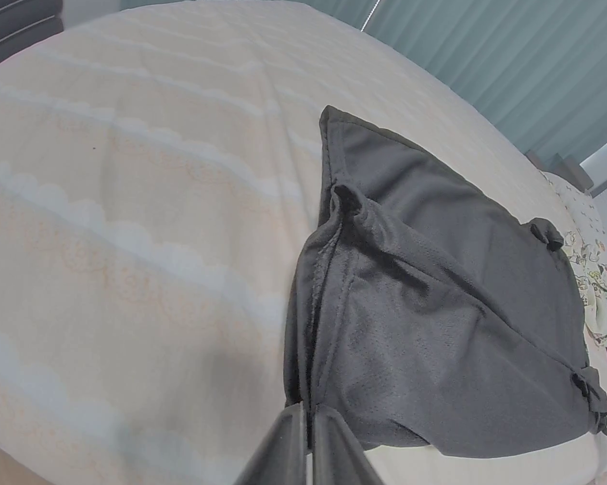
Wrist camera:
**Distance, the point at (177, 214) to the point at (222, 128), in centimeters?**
Approximately 9.0 centimeters.

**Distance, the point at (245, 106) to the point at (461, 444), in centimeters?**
Approximately 30.4 centimeters.

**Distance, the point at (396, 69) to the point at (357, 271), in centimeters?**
Approximately 70.0 centimeters.

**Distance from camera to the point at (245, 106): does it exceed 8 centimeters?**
Yes.

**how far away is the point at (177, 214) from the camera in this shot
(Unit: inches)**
Approximately 4.9 inches.

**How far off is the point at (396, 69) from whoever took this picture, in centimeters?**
Approximately 59.1 centimeters.

